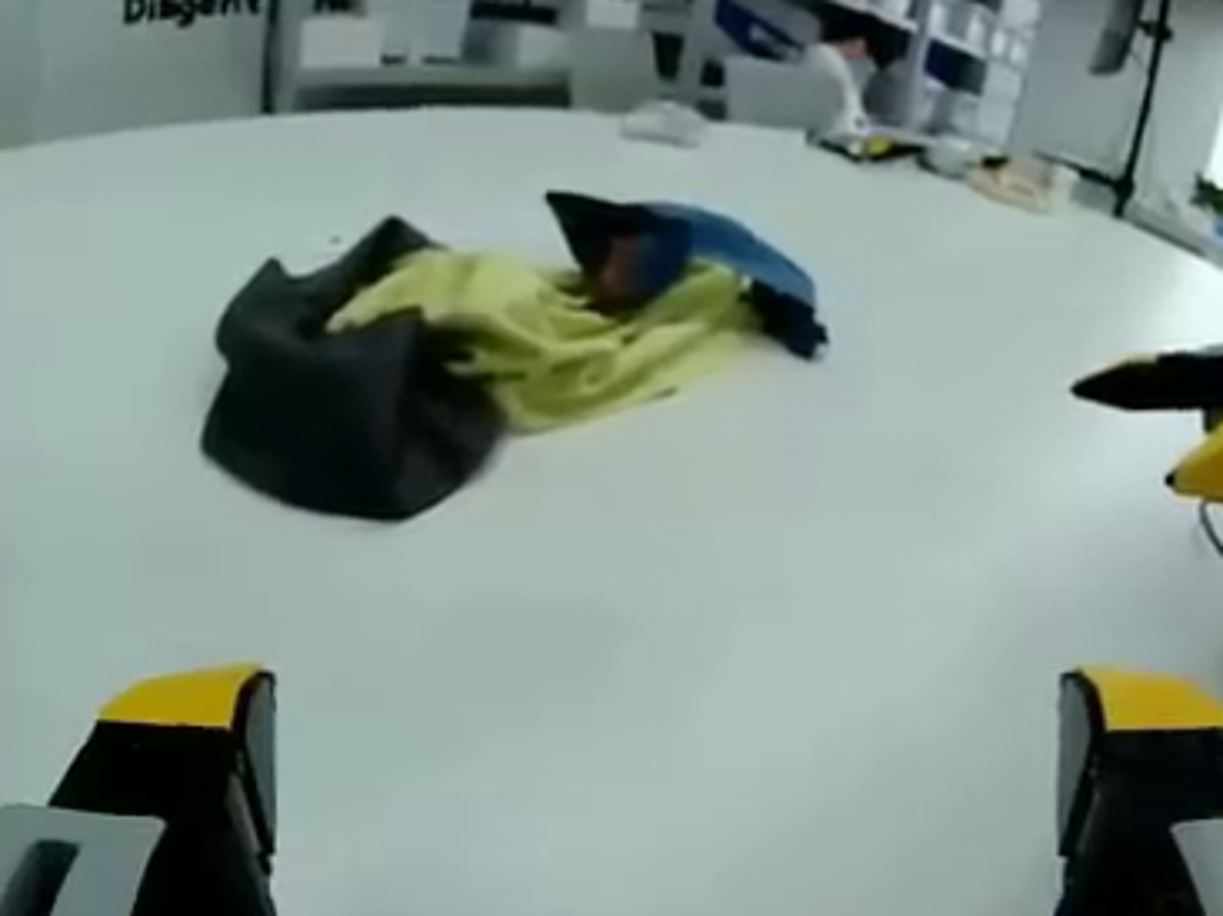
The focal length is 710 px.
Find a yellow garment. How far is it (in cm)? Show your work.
Position in the image: (561, 364)
Edge pixels: (534, 428), (542, 272)
Span in the image = sqrt((542 - 534)^2 + (428 - 272)^2) = 156 px
Physical span: about 7.6 cm
Distance from the camera = focal length * physical span / span in the image = 710 * 7.6 / 156 = 34.6 cm
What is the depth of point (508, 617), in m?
0.219
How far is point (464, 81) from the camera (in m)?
2.106
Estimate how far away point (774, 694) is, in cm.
20.9
